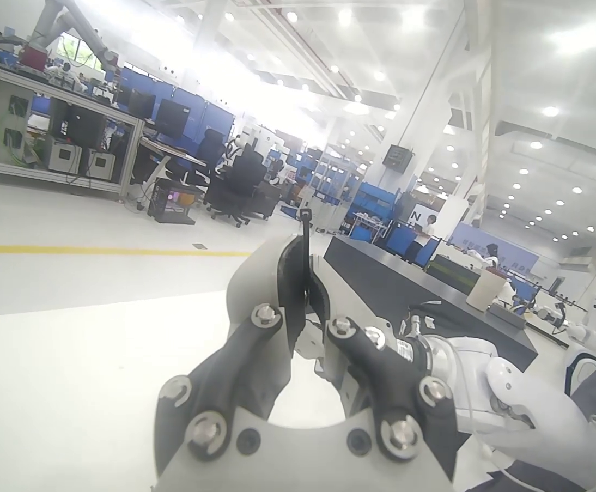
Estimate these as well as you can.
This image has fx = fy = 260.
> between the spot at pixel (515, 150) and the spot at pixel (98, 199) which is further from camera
The spot at pixel (515, 150)
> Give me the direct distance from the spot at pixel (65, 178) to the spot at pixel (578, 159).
29.7ft
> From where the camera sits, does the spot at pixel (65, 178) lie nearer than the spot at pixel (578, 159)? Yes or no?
Yes
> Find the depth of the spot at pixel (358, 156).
25.8ft
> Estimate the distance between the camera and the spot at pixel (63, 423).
0.9ft
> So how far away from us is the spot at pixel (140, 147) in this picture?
10.4ft
